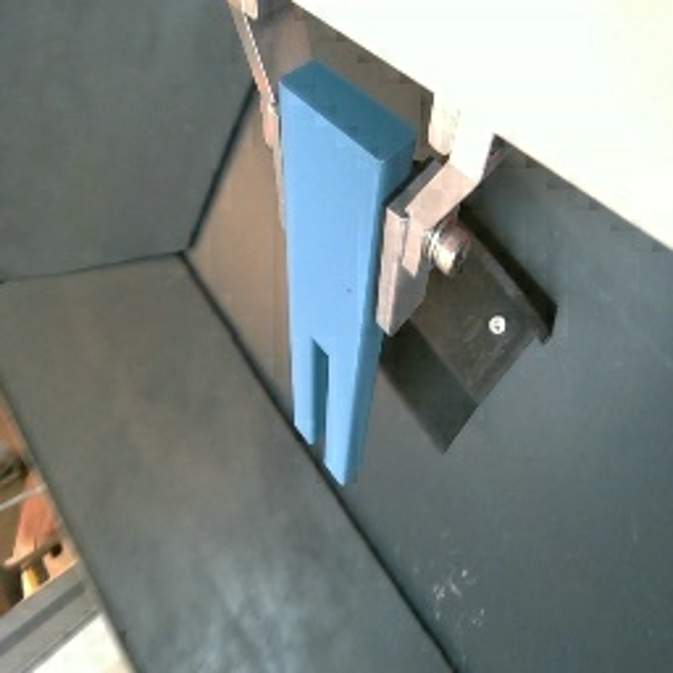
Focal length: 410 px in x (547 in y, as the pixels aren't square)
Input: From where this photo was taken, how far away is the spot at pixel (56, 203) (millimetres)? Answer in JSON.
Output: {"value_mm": 409}
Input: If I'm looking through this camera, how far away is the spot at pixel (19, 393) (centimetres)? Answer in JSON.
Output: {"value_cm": 41.1}
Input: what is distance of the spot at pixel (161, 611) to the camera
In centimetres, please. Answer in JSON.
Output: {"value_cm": 36.2}
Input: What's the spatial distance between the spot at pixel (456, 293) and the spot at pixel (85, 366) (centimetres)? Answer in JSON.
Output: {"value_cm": 36.8}
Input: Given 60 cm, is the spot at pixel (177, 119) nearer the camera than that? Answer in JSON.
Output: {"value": true}
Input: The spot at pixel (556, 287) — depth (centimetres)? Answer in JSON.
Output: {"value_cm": 28.1}
